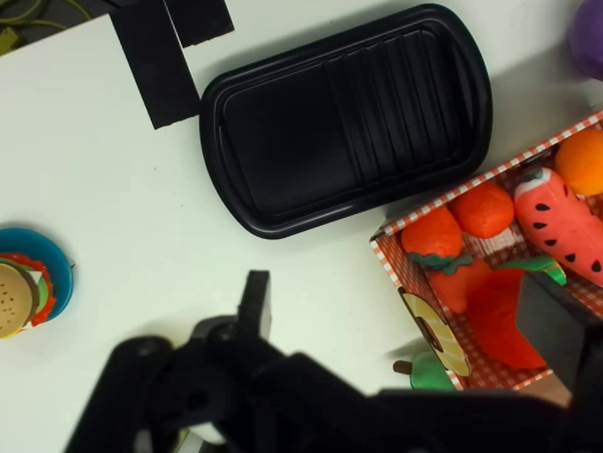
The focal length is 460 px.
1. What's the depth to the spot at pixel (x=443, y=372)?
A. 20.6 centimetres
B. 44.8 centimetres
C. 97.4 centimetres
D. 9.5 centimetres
B.
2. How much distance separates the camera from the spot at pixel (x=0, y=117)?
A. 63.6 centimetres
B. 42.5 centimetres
B.
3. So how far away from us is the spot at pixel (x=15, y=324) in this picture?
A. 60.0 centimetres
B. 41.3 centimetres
B.
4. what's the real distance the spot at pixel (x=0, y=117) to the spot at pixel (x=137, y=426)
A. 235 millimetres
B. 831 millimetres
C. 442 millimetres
C.
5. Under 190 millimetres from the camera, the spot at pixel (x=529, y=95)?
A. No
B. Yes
A.
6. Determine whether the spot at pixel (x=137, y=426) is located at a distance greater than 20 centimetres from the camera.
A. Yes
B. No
B.
